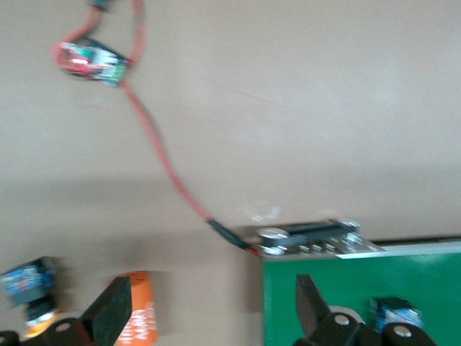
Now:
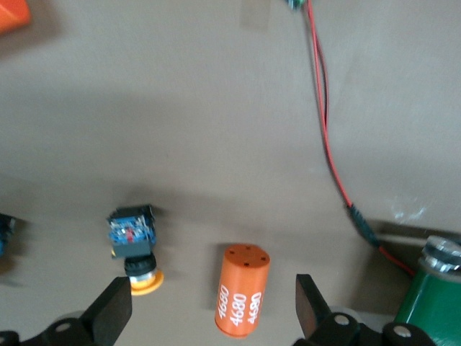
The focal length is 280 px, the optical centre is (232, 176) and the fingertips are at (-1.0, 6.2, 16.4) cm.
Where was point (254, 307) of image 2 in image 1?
[140, 324]
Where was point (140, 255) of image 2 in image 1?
[35, 299]
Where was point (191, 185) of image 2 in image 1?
[76, 232]
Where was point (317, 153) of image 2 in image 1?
[168, 183]
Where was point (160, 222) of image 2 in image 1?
[58, 269]
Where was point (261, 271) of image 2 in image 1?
[136, 290]
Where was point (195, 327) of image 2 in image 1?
out of view
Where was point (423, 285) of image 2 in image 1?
[265, 271]
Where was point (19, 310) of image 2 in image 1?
out of view
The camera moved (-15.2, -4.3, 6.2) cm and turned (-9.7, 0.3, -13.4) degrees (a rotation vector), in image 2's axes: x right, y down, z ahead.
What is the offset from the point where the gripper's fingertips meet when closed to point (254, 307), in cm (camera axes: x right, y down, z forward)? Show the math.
Match in image 1: (140, 324)
Lens distortion: small
With the camera's turn undone = (140, 324) rotated by (9.7, -0.3, 13.4) degrees = (120, 245)
Parallax in x = 120 − 254 = -134 px
Pixels from centre = 120 − 232 = -112 px
Depth = (focal length × move right − pixels from centre × move ahead) ÷ parallax = (280 × (-15.2) − (-112) × 6.2) ÷ (-134) = (-4256 − (-694.4)) ÷ (-134) = -3561.6 ÷ (-134) = 26.6 cm
Right of the camera ≈ 2.1 cm
Down from the camera ≈ 12.6 cm
Offset = (right, down, depth) − fingertips = (2.1, 12.6, 26.6) − (-1.0, 6.2, 16.4) = (3.1, 6.4, 10.2) cm
Between the fingers? no
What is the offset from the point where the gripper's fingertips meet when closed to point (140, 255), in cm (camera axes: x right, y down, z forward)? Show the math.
Match in image 1: (35, 299)
Lens distortion: small
With the camera's turn undone = (35, 299) rotated by (9.7, -0.3, 13.4) degrees = (25, 201)
Parallax in x = 25 − 140 = -115 px
Pixels from centre = 25 − 232 = -207 px
Depth = (focal length × move right − pixels from centre × move ahead) ÷ parallax = (280 × (-15.2) − (-207) × 6.2) ÷ (-115) = (-4256 − (-1283.4)) ÷ (-115) = -2972.6 ÷ (-115) = 25.8 cm
Right of the camera = (x − centre x) × depth ÷ focal length = (140 − 232) × 25.8 ÷ 280 = -8.5 cm
Down from the camera = (y − centre y) × depth ÷ focal length = (255 − 176) × 25.8 ÷ 280 = 7.3 cm
Offset = (right, down, depth) − fingertips = (-8.5, 7.3, 25.8) − (-1.0, 6.2, 16.4) = (-7.5, 1.1, 9.4) cm
Between the fingers? no
